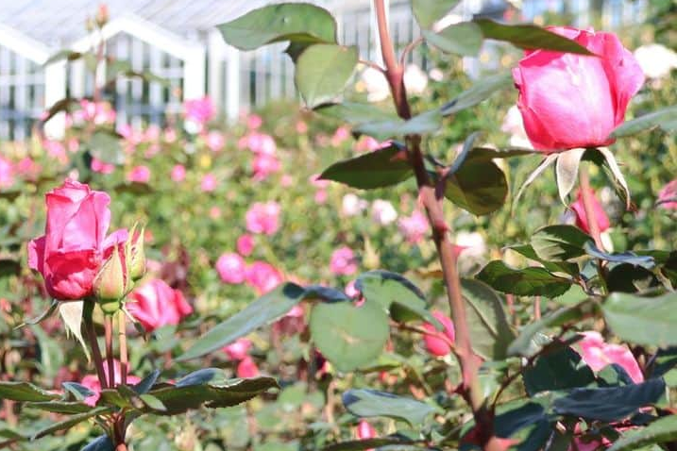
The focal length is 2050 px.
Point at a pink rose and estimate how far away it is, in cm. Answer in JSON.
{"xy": [576, 91], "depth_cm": 103.7}
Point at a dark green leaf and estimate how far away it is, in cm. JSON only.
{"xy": [279, 26], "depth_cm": 96.2}
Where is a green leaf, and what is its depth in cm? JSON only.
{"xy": [255, 316], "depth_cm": 94.4}
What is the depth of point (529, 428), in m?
1.01
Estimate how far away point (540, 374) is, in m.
1.02
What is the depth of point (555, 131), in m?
1.04
